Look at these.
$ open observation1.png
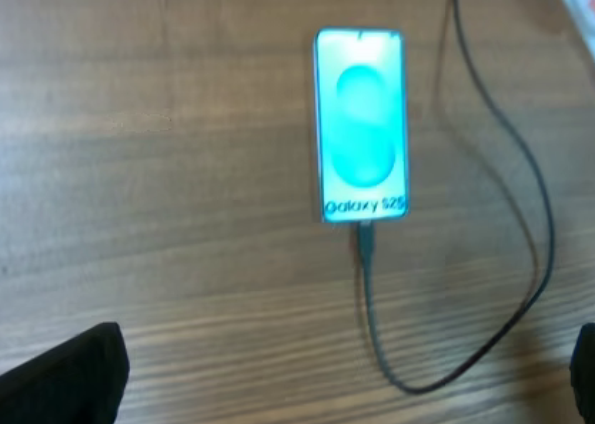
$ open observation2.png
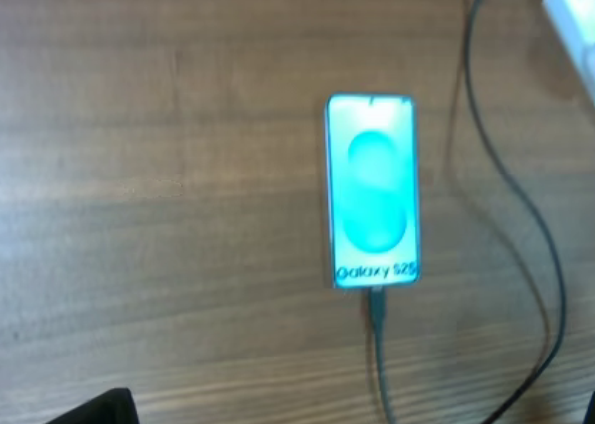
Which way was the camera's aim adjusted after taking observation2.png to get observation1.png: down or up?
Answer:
Down.
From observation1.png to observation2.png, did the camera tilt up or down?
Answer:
Up.
